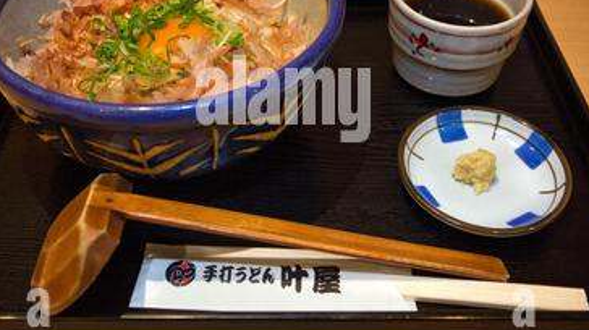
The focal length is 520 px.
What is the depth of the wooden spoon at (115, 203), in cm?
22.6
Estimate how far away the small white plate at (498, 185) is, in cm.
27.4
